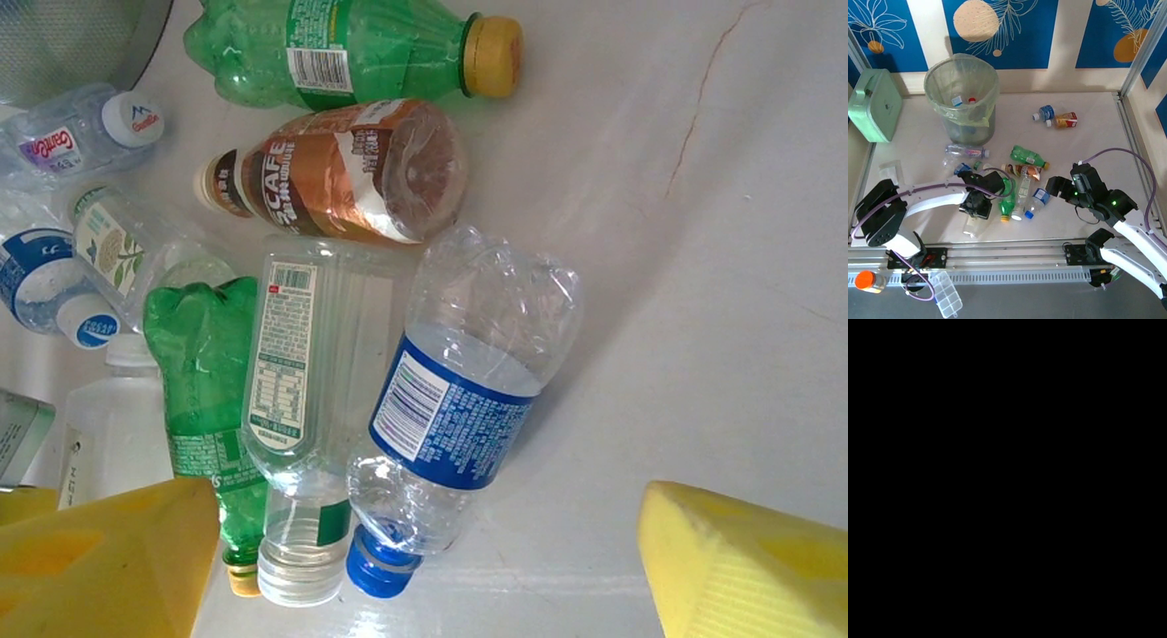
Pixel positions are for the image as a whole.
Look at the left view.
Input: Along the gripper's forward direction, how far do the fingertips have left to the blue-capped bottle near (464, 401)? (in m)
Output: 0.078 meters
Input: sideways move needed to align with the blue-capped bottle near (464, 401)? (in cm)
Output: right by 1.3 centimeters
